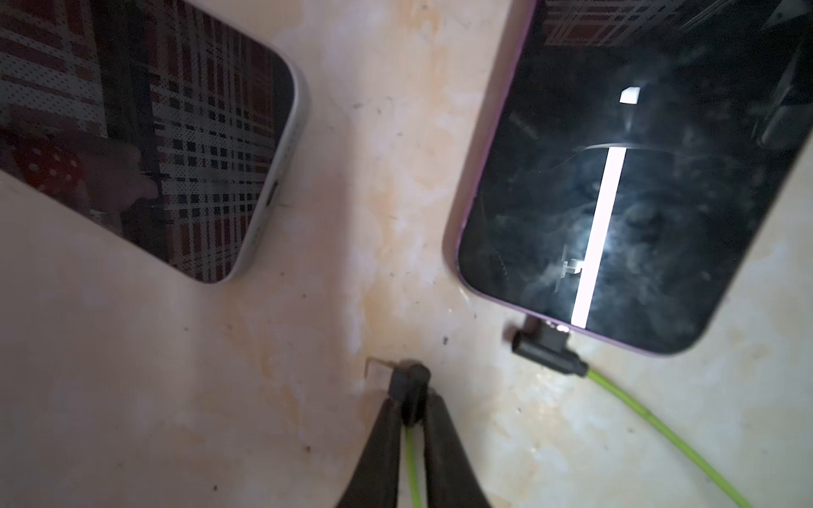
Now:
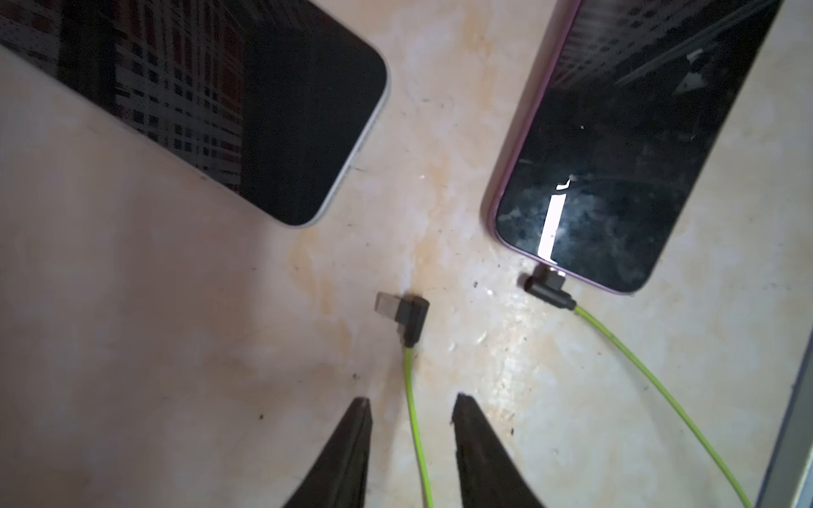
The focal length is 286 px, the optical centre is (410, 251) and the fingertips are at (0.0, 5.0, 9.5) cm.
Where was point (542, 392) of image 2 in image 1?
[548, 478]
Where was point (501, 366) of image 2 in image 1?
[487, 443]
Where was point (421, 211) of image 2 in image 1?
[366, 251]
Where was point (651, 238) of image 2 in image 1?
[706, 273]
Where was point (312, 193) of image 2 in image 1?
[229, 243]
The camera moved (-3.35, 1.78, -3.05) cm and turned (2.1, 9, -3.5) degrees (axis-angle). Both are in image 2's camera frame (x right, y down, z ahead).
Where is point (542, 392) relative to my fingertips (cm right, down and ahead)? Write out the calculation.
Same point in image 1: (548, 478)
Lens distortion: small
Corrected for the turn = (548, 478) rotated by (-2.1, -9, 3.5) degrees = (486, 488)
Shift in y = 488 − 392 = 96 px
Pixels from centre = 488 − 251 = 237 px
Depth = (focal length × move down − pixels from centre × move ahead) ÷ shift = (286 × 1.78 − 237 × (-3.05)) ÷ 96 = (509.08 − (-722.85)) ÷ 96 = 1231.93 ÷ 96 = 12.8 cm
Right of the camera ≈ 5.9 cm
Down from the camera ≈ 5.9 cm
From the fingertips = (right, down, depth) − fingertips = (5.9, 5.9, 12.8) − (0.0, 5.0, 9.5) = (5.9, 0.9, 3.3) cm
Between the fingers? no
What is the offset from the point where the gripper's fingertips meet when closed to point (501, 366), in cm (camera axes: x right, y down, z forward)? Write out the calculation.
Same point in image 1: (487, 443)
Lens distortion: small
Corrected for the turn = (487, 443) rotated by (-2.1, -9, 3.5) degrees = (430, 456)
Shift in y = 456 − 366 = 90 px
Pixels from centre = 456 − 251 = 205 px
Depth = (focal length × move down − pixels from centre × move ahead) ÷ shift = (286 × 1.78 − 205 × (-3.05)) ÷ 90 = (509.08 − (-625.25)) ÷ 90 = 1134.33 ÷ 90 = 12.6 cm
Right of the camera ≈ 4.0 cm
Down from the camera ≈ 4.8 cm
From the fingertips = (right, down, depth) − fingertips = (4.0, 4.8, 12.6) − (0.0, 5.0, 9.5) = (4.0, -0.2, 3.1) cm
Between the fingers? no
